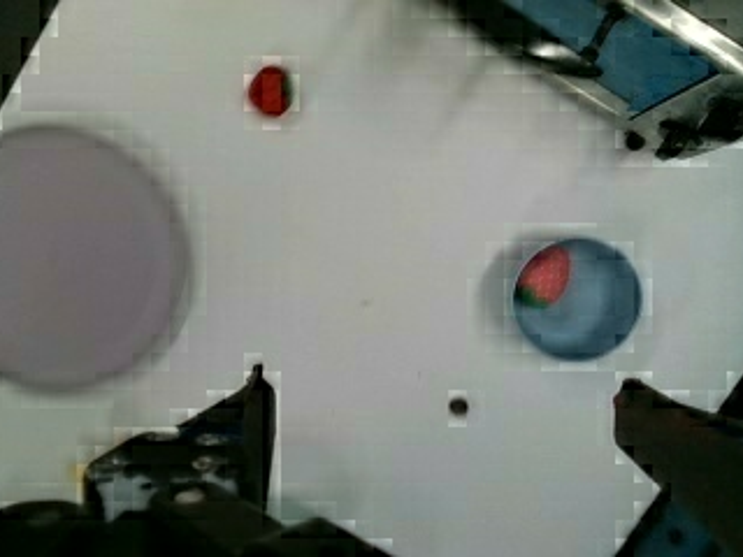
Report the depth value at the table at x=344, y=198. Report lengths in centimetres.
In camera coordinates, the table at x=344, y=198 has a depth of 58.9 centimetres.
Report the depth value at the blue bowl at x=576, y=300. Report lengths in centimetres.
In camera coordinates, the blue bowl at x=576, y=300 has a depth of 58.8 centimetres.
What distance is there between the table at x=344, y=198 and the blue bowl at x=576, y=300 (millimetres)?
distance from the table at x=344, y=198 to the blue bowl at x=576, y=300 is roughly 208 millimetres
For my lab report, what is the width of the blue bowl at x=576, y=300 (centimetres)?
The blue bowl at x=576, y=300 measures 10.0 centimetres across.
